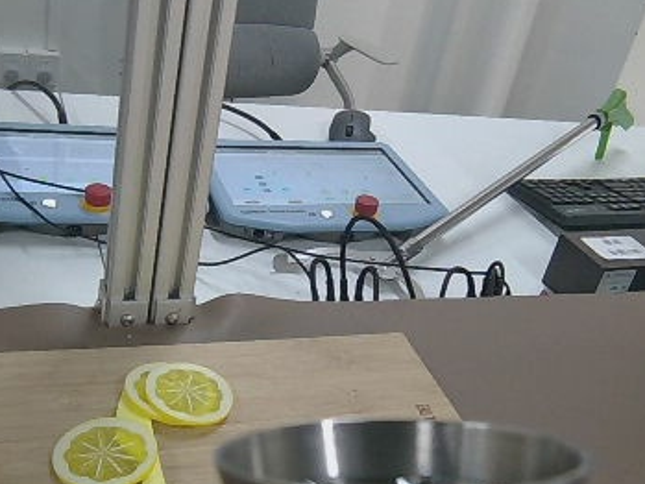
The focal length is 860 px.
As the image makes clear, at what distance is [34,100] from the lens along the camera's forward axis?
1207 mm

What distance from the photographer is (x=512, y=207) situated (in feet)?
3.98

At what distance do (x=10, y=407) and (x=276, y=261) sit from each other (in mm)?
464

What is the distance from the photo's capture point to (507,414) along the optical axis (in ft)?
2.07

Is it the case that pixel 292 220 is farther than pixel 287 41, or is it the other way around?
pixel 287 41

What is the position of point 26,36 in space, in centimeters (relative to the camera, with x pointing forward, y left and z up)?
(242.3, 82.3, 57.3)

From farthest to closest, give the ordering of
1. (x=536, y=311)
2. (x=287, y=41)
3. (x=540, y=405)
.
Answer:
(x=287, y=41)
(x=536, y=311)
(x=540, y=405)

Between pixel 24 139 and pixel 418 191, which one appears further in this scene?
pixel 418 191

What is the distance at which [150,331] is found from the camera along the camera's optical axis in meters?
0.62

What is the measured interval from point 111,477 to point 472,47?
2.54 m

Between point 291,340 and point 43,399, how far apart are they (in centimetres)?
18.5

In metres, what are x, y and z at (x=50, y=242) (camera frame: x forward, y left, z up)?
(0.903, 0.286, -0.001)

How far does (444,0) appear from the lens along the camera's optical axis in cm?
280.3

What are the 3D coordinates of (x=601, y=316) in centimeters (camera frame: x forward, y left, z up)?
(78.7, -25.5, -6.9)

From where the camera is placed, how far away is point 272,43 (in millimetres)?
2225

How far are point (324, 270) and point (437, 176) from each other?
44.1cm

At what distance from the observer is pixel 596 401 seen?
0.67 m

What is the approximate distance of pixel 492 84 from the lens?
2703mm

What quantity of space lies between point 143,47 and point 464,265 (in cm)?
59.9

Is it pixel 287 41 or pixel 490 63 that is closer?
pixel 287 41

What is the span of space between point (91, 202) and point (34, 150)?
14.6cm

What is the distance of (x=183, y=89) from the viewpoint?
0.55 meters

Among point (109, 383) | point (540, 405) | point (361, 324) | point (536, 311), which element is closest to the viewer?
point (109, 383)
